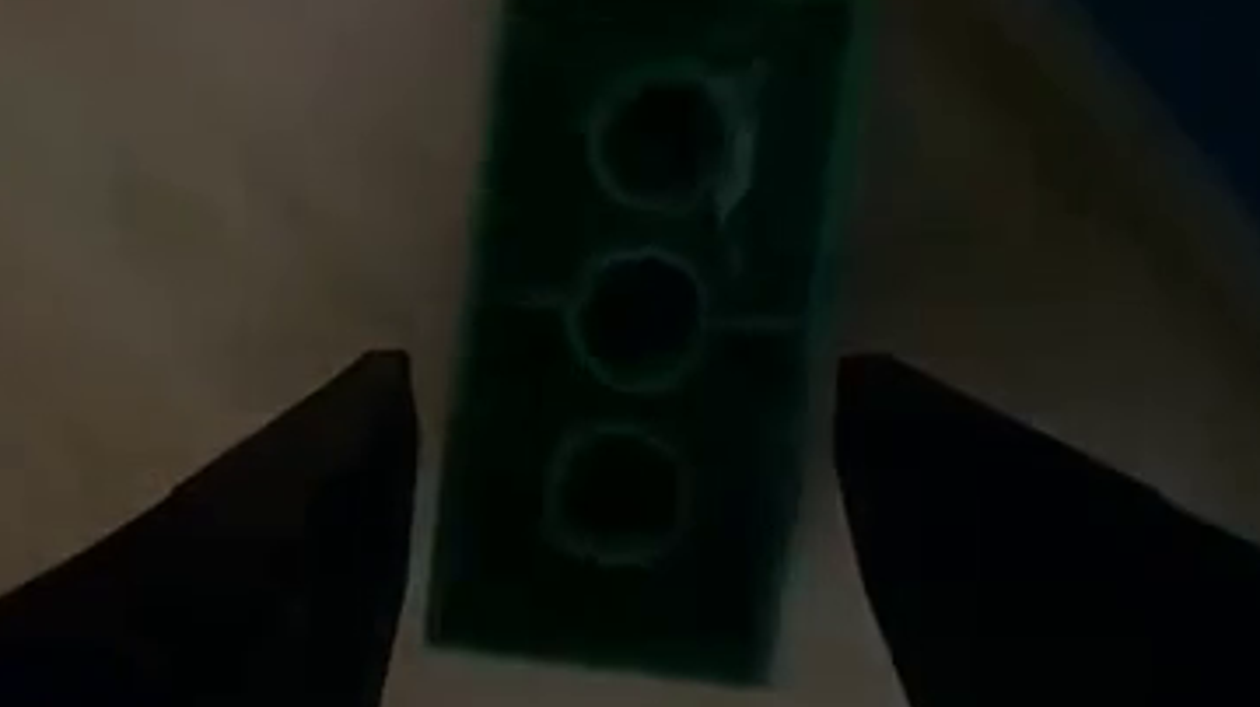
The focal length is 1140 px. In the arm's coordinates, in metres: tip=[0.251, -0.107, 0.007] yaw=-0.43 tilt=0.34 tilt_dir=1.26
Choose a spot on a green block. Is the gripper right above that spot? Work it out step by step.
Green block: at (642, 309)
Spot straight below the gripper: (640, 410)
Error right in the image: about 0.000 m
Error up in the image: about 0.010 m
Image right, in the arm's axes = (cos(yaw), sin(yaw)) = (cos(-0.43), sin(-0.43)) = (0.909, -0.417)
Image up, in the arm's axes = (-sin(yaw), cos(yaw)) = (0.417, 0.909)
Move = error right * image right + error up * image up = 0.000 * (0.909, -0.417) + 0.010 * (0.417, 0.909) = (0.004, 0.009) m
New position = tip + move = (0.251, -0.107) + (0.004, 0.009) = (0.255, -0.098) m
Length of the move = sqrt(0.004^2 + 0.009^2) = 0.010 m
Lined up (within 0.02 m)? 0.010 < 0.02, so yes
